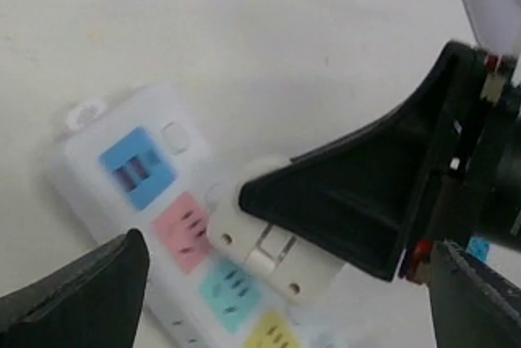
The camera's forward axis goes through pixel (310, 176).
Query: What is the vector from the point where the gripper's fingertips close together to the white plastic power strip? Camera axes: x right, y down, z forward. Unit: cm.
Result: (-8.8, -2.4, 19.1)
